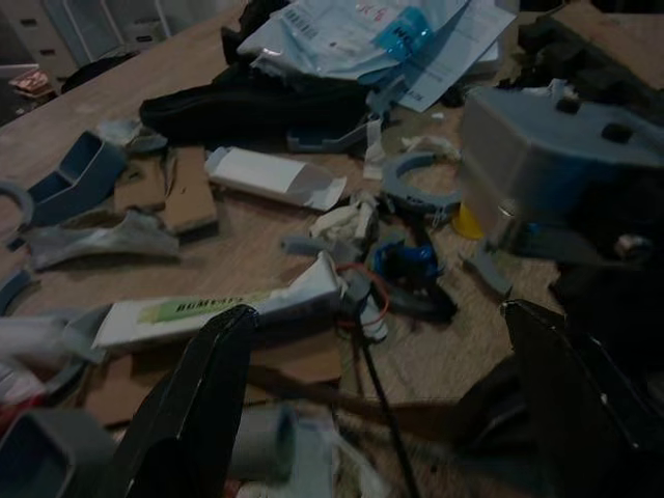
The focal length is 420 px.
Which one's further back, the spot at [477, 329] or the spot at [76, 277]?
The spot at [76, 277]
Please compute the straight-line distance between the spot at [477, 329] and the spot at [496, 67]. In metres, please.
0.294 metres
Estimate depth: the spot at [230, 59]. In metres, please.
0.454 metres
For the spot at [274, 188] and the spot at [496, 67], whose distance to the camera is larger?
The spot at [496, 67]
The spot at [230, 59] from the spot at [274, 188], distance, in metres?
0.233 metres
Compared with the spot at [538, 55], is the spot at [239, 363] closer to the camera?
Yep
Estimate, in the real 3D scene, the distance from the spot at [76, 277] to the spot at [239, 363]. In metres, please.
0.266 metres
